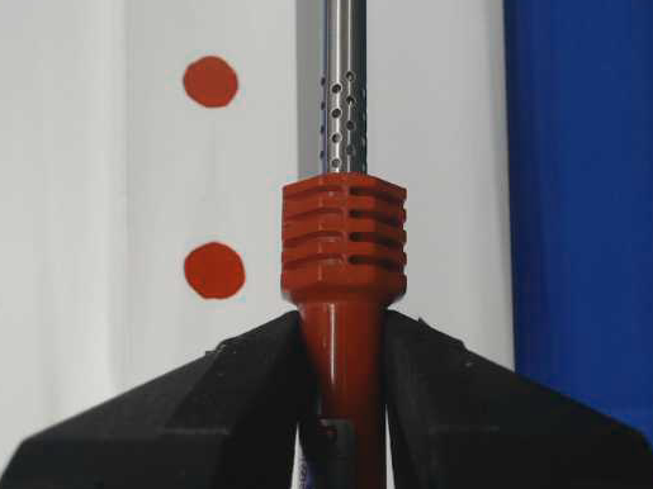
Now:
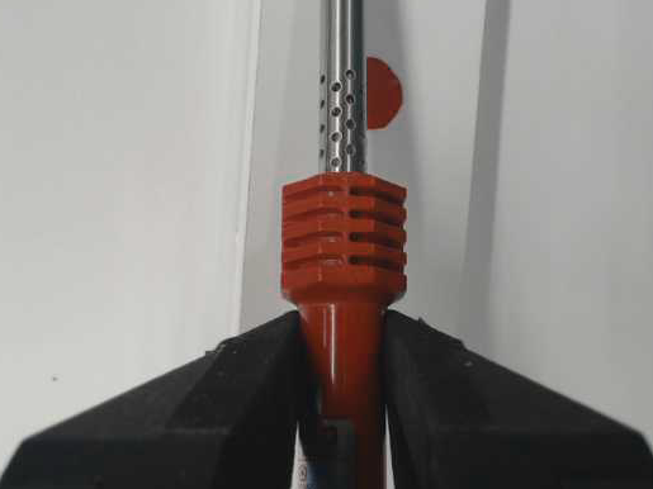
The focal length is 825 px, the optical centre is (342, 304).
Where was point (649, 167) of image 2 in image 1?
[449, 137]
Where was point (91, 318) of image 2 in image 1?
[21, 270]
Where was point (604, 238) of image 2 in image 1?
[418, 192]
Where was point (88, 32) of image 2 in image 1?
[7, 58]
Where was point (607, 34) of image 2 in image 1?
[406, 40]
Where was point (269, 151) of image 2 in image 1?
[147, 135]
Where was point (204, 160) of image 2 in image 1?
[101, 147]
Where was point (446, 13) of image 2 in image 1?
[275, 28]
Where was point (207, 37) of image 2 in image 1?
[98, 57]
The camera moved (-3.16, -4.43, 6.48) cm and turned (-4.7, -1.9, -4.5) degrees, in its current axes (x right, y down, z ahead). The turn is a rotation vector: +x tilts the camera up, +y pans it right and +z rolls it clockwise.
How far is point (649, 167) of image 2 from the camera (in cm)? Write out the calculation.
Same point in image 1: (449, 137)
Lens distortion: small
Corrected for the turn = (449, 137) rotated by (4.7, 1.9, 4.5) degrees = (495, 75)
Parallax in x = 495 - 649 = -154 px
Pixels from centre = 495 - 342 = 153 px
Depth = (focal length × move right - pixels from centre × move ahead) / parallax = (825 × (-3.16) - 153 × 6.48) / (-154) = (-2607 - 991.44) / (-154) = -3598.44 / (-154) = 23.4 cm
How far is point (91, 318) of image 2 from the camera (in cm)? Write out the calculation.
Same point in image 1: (21, 270)
Lens distortion: small
Corrected for the turn = (21, 270) rotated by (4.7, 1.9, 4.5) degrees = (56, 179)
Parallax in y = 179 - 318 = -139 px
Pixels from centre = 179 - 304 = -125 px
Depth = (focal length × move down - pixels from centre × move ahead) / parallax = (825 × (-4.43) - (-125) × 6.48) / (-139) = (-3654.75 - (-810)) / (-139) = -2844.75 / (-139) = 20.5 cm
